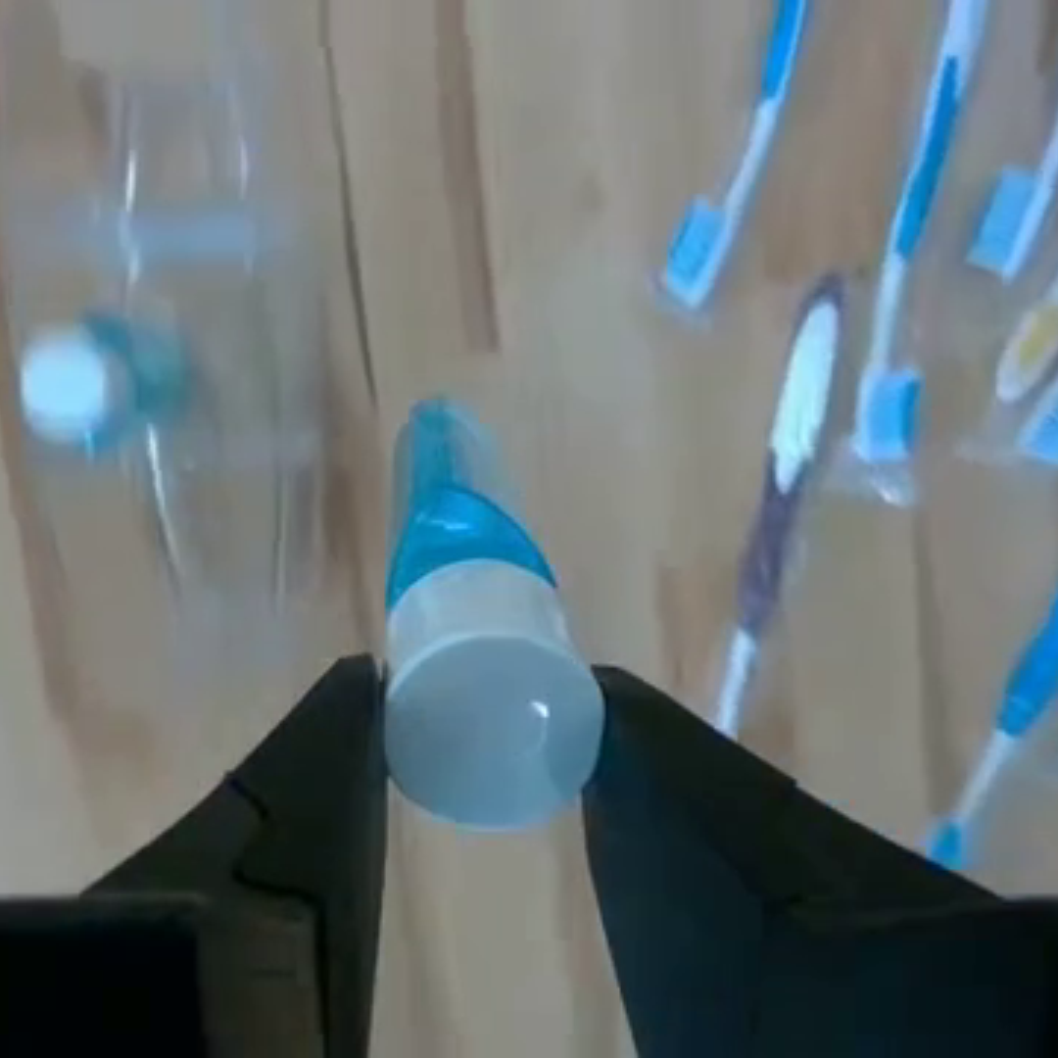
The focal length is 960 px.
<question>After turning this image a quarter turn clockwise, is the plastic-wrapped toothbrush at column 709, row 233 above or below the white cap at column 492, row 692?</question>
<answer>below</answer>
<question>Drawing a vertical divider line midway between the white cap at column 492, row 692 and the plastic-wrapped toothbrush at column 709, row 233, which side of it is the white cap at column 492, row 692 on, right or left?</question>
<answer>left</answer>
